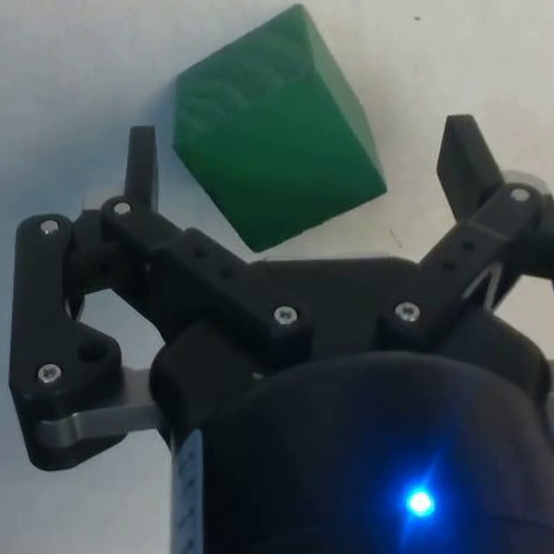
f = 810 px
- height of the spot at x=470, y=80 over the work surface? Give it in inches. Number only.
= 0.0
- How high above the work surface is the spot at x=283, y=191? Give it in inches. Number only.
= 2.0
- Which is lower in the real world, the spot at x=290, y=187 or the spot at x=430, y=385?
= spot at x=290, y=187
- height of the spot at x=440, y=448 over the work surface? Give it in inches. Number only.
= 7.7
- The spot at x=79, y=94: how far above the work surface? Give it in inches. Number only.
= 0.0
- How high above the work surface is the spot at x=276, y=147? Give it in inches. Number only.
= 2.0
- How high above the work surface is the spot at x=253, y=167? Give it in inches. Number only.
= 2.0
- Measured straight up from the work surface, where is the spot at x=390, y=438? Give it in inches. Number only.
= 7.6
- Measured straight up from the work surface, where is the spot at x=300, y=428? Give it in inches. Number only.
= 7.5
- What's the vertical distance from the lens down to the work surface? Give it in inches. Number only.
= 10.4
